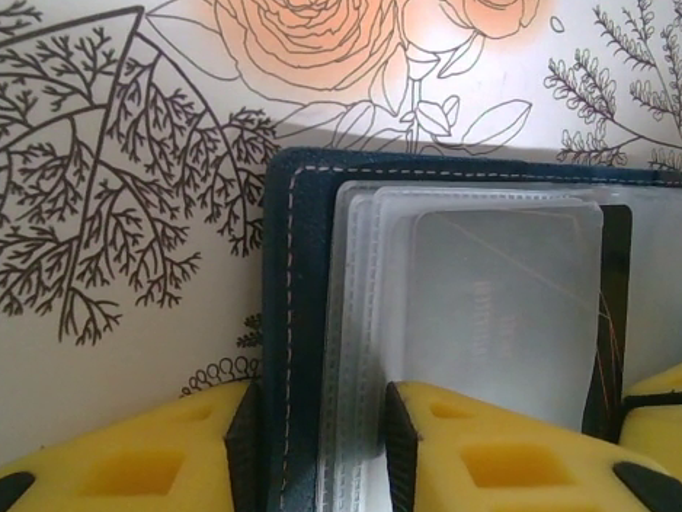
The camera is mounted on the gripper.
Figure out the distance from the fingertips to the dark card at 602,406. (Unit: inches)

Approximately 2.8 inches

